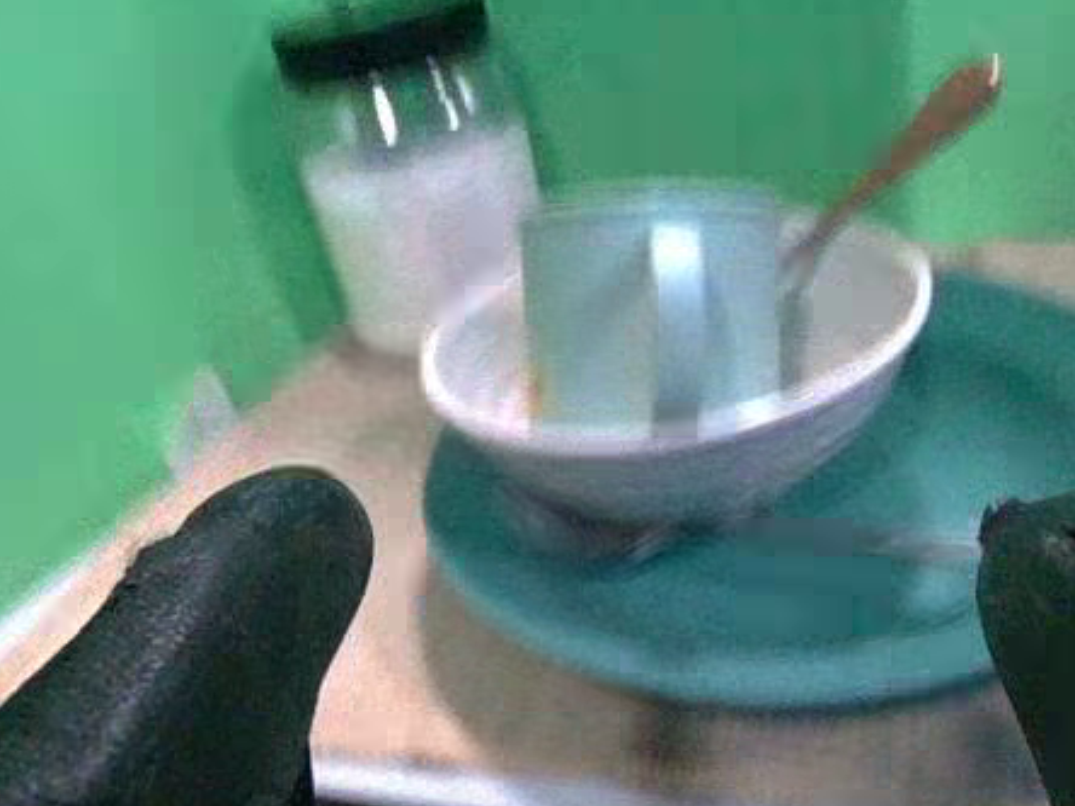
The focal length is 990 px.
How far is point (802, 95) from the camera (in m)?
0.437
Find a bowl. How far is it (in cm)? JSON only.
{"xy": [751, 451], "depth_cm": 23.6}
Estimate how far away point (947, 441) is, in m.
0.309
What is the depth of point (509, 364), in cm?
31.2
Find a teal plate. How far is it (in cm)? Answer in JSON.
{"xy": [1020, 398], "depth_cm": 30.7}
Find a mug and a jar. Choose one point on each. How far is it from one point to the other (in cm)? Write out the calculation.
Mug: pixel (654, 281), depth ≈ 23.1 cm
Jar: pixel (412, 131), depth ≈ 41.0 cm
Gap across the image ≈ 13.0 cm
Depth gap = 41.0 − 23.1 = 17.9 cm
Total distance = √(gap across the image² + depth gap²) = √(13.0² + 17.9²) = 22.1 cm
